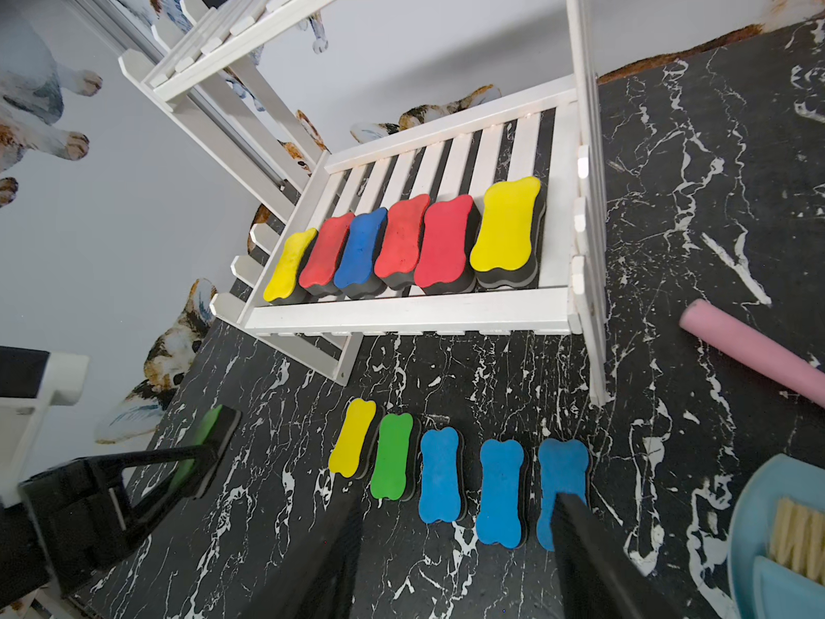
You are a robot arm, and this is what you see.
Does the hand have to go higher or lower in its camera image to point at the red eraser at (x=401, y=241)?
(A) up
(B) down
A
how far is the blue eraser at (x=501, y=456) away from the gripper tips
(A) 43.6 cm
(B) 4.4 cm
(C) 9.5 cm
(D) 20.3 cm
D
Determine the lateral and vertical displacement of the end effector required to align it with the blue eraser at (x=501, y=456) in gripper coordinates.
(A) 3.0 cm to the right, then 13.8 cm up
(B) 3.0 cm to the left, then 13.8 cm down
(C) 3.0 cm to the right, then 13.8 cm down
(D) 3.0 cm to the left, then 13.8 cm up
C
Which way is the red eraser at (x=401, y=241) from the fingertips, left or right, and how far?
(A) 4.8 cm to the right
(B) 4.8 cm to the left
B
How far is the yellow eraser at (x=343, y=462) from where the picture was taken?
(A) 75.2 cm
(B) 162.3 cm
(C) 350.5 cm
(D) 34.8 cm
D
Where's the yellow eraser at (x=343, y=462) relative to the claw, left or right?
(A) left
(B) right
A
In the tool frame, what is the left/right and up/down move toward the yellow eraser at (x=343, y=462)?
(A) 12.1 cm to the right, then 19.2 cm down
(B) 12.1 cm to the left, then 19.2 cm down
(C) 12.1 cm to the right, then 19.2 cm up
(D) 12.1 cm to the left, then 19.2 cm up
B
